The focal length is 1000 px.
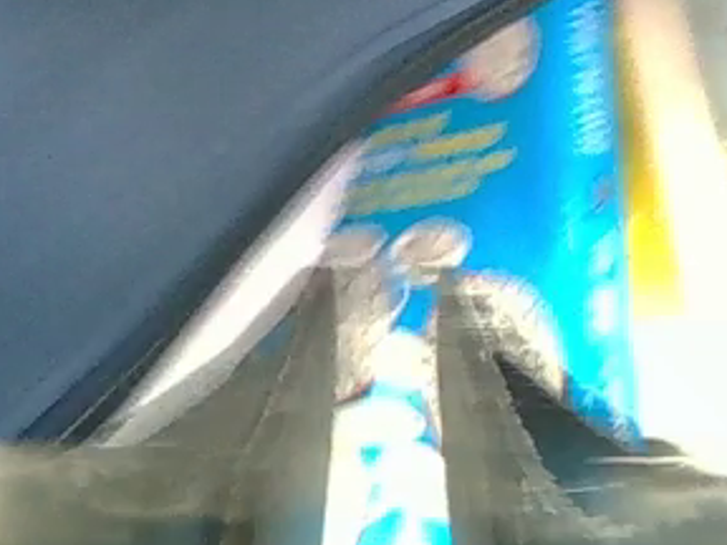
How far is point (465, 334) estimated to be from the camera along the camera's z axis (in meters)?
0.115

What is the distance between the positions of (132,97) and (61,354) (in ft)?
0.106

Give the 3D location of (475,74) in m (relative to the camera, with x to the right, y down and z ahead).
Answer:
(0.031, -0.054, 0.267)

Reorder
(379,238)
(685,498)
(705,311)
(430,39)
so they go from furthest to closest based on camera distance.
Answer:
(379,238) → (705,311) → (430,39) → (685,498)

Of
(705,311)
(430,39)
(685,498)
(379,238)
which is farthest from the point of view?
(379,238)

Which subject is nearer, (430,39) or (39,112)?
(39,112)

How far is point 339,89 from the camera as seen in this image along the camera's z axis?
139 mm

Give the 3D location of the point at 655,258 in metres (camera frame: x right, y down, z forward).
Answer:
(0.070, -0.004, 0.238)

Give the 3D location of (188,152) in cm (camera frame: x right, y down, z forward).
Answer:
(-2.2, -1.6, 12.7)

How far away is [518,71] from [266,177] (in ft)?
0.473

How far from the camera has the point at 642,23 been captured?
0.252m

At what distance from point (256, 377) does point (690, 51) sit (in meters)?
0.187

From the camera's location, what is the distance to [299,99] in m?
0.135

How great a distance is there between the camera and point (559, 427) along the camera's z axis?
8.7 cm

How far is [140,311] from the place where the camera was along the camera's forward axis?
12.7 centimetres

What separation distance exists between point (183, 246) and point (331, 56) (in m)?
0.034

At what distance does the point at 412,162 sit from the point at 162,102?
0.153m

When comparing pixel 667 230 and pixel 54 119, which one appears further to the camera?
pixel 667 230

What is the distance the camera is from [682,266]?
0.236 metres

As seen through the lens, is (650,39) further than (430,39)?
Yes

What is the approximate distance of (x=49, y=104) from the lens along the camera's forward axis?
116 millimetres

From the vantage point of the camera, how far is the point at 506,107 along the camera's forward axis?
261mm

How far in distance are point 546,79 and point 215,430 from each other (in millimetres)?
192
